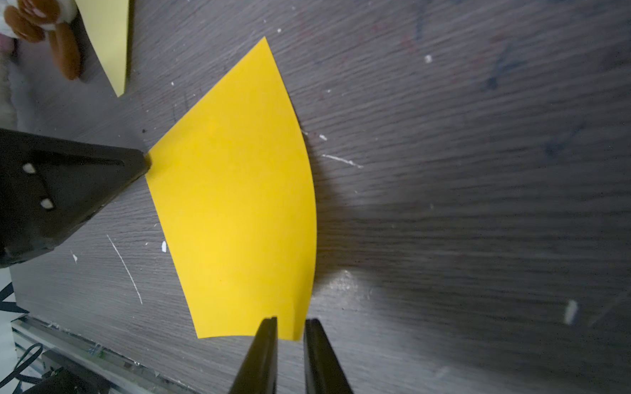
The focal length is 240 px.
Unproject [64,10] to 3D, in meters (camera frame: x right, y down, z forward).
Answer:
(-0.219, -0.153, 0.187)

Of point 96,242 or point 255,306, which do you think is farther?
point 96,242

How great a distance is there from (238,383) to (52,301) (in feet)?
1.58

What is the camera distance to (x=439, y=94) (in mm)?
99

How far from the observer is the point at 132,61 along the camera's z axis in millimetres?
178

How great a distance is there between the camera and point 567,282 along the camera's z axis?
3.62 inches

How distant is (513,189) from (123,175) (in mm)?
221

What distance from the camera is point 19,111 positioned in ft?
0.97

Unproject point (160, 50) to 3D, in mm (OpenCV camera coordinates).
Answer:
(-113, -100, 163)

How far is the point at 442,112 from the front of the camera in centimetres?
10.0

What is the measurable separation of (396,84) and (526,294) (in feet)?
0.30

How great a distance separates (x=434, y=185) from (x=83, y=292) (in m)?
0.40

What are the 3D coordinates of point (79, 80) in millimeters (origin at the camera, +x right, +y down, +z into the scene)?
(-236, -109, 217)

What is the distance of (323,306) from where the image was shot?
0.442ft

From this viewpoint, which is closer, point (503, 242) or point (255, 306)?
point (503, 242)

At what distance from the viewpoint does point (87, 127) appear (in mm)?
221

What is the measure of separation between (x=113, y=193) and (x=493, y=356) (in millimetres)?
229

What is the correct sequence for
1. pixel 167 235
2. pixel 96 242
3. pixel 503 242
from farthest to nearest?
pixel 96 242 > pixel 167 235 > pixel 503 242

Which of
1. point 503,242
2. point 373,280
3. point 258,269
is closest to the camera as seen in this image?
point 503,242

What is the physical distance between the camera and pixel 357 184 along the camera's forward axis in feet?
0.39

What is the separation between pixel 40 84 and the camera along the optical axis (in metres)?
0.26

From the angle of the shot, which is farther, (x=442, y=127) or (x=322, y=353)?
(x=442, y=127)

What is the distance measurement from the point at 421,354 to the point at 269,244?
3.57 inches
